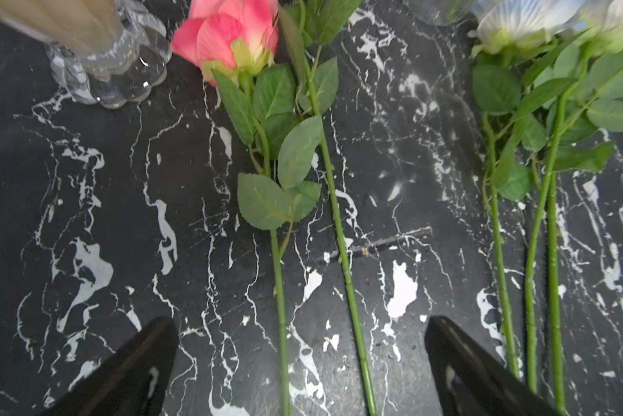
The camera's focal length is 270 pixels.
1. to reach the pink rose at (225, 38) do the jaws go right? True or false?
false
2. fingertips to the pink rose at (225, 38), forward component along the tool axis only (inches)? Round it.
Looks like 6 inches.
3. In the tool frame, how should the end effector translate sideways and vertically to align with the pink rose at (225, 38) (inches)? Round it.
Go 2 inches to the left and 3 inches up.
